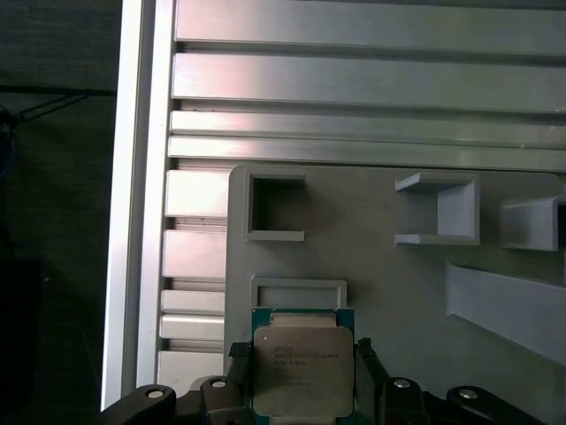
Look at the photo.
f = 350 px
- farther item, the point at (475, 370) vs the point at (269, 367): the point at (475, 370)
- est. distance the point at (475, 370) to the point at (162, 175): 239 mm
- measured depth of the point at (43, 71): 1131 mm
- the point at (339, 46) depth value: 237 mm
